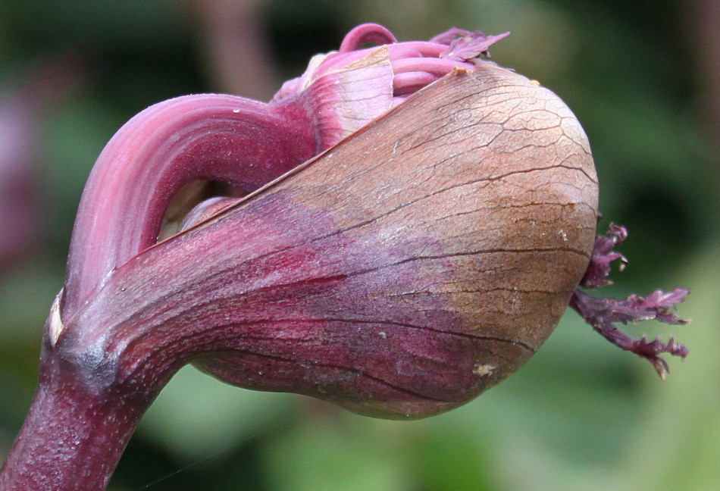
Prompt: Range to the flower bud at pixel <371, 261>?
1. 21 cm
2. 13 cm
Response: 2. 13 cm

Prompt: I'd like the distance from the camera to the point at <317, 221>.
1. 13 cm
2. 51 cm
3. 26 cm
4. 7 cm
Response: 1. 13 cm

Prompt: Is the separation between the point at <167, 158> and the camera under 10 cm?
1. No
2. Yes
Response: 1. No

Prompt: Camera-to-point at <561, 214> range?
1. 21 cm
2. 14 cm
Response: 2. 14 cm

